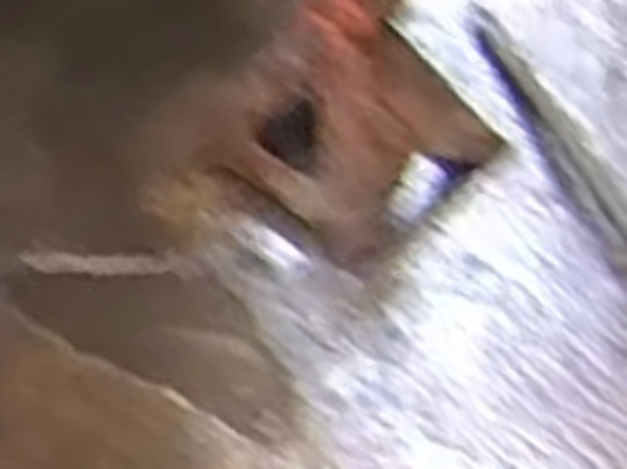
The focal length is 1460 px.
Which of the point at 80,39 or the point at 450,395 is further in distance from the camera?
the point at 80,39

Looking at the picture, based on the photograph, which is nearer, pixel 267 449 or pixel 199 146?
pixel 267 449

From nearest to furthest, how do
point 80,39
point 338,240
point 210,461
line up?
point 210,461 < point 338,240 < point 80,39

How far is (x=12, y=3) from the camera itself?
1.34 metres

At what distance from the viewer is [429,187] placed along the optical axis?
3.850ft

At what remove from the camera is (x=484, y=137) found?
116.7 centimetres

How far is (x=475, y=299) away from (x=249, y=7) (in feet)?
1.18

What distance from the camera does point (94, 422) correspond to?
1062mm

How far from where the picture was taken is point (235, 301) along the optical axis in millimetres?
1121

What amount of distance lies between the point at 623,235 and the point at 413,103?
191mm

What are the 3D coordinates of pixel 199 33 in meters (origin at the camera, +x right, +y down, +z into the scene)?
(-0.101, -0.178, 1.295)

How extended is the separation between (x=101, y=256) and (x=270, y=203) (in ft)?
0.46

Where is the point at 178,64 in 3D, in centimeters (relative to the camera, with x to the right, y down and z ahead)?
(-11.7, -14.8, 127.5)

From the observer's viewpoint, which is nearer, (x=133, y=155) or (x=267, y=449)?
(x=267, y=449)

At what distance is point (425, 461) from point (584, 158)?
300 millimetres

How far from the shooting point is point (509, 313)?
1.11m

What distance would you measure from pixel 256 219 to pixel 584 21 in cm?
35.3

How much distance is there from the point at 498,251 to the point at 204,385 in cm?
25.4

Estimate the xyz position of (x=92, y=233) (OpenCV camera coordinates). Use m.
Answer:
(-0.175, -0.001, 1.166)

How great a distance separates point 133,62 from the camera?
1.28 metres

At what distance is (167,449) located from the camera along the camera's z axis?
3.432 feet

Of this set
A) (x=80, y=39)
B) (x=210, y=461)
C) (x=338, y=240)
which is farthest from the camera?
(x=80, y=39)

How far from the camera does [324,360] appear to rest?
108.9 centimetres
